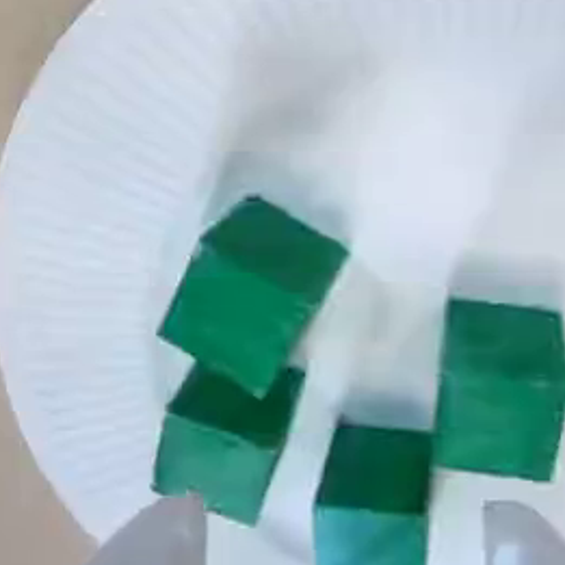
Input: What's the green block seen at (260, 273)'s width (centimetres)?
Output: 2.1 centimetres
